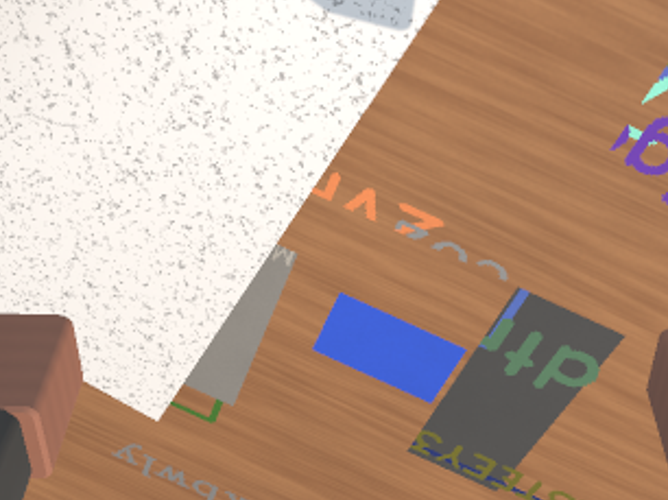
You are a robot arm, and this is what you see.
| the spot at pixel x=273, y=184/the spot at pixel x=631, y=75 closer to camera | spot at pixel x=631, y=75 |
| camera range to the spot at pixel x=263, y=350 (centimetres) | 20.6 |
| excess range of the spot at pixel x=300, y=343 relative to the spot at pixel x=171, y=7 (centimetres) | 4.4 |
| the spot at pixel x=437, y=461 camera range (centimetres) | 21.3 |
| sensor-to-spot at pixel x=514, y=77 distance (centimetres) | 14.8 |
